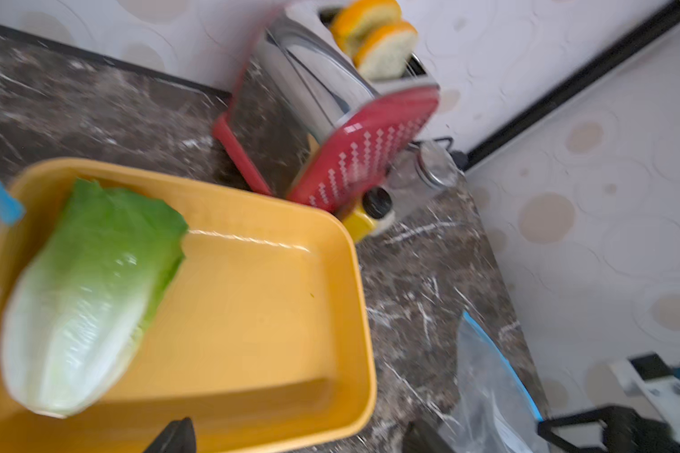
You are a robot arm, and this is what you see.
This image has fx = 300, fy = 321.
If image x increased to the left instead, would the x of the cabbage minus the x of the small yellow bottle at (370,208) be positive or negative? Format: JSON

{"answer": "positive"}

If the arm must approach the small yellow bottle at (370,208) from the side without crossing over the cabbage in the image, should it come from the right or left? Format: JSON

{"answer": "right"}

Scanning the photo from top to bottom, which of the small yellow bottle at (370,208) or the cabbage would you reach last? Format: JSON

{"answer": "the cabbage"}

